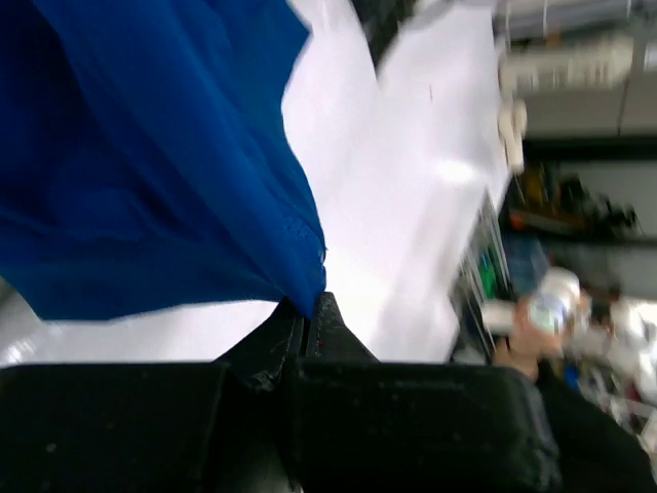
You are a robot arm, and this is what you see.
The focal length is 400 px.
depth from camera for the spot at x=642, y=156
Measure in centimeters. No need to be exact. Approximately 283 cm.
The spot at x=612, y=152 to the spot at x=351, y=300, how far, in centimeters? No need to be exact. Approximately 332 cm.
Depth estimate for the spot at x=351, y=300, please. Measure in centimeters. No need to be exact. Approximately 42 cm.
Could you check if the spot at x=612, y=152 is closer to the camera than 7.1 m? Yes.
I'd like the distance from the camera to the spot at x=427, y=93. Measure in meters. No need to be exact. Approximately 0.50 m.
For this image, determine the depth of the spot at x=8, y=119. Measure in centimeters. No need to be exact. Approximately 15 cm.
